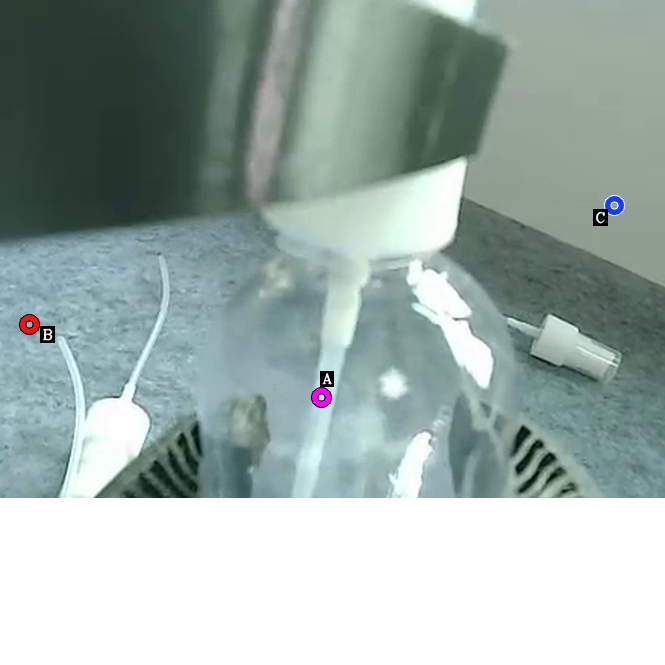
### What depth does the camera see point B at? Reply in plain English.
Roughly 12.0 in from the viewpoint.

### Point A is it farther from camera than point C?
No.

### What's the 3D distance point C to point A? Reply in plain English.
16.0 in

